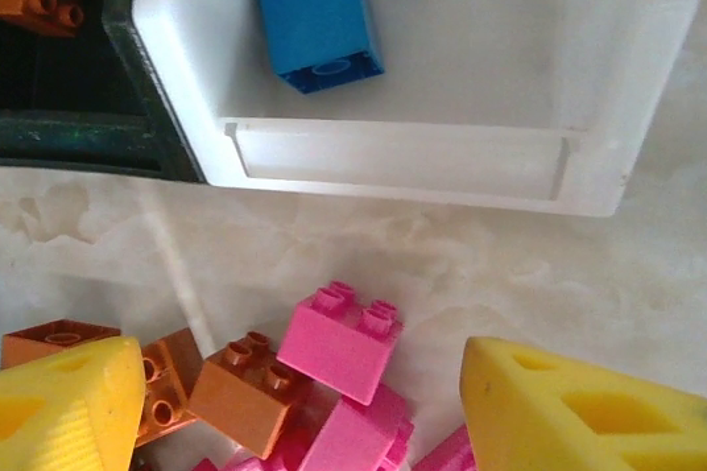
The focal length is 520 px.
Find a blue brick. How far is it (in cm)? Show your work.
Position in the image: (318, 27)
Edges: (266, 25), (364, 1)
Span in pixels = √((364 − 266)² + (25 − 1)²) = 101 px
Physical span ≈ 3.2 cm
Depth = focal length × physical span / span in pixels = 520 × 3.2 / 101 = 16.5 cm
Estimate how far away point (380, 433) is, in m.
0.15
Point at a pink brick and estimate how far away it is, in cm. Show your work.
Position in the image: (339, 341)
Edges: (292, 316), (388, 359)
Span in pixels = √((388 − 292)² + (359 − 316)²) = 105 px
Physical span ≈ 3.2 cm
Depth = focal length × physical span / span in pixels = 520 × 3.2 / 105 = 15.8 cm
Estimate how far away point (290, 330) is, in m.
0.16
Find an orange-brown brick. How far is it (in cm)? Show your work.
Position in the image: (248, 393)
Edges: (221, 432), (273, 353)
Span in pixels = √((273 − 221)² + (432 − 353)²) = 95 px
Physical span ≈ 3.0 cm
Depth = focal length × physical span / span in pixels = 520 × 3.0 / 95 = 16.4 cm
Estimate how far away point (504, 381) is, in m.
0.08
